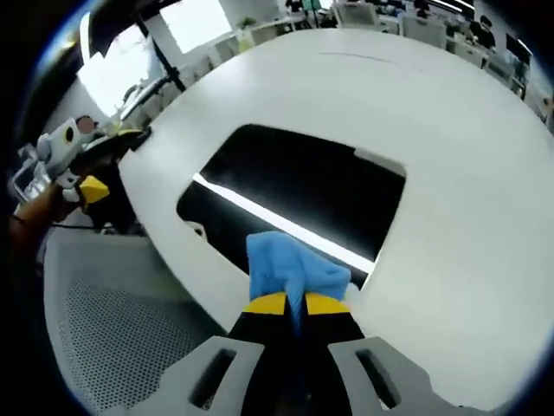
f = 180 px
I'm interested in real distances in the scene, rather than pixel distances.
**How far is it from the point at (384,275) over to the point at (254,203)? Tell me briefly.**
About 13.5cm apart.

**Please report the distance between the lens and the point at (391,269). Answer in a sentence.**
It's 12.3cm away.

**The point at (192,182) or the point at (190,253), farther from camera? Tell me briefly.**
Looks like the point at (192,182).

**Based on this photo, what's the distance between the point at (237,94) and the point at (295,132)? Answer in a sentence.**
I get 22.7cm.

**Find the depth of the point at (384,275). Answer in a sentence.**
That's 12.3cm.

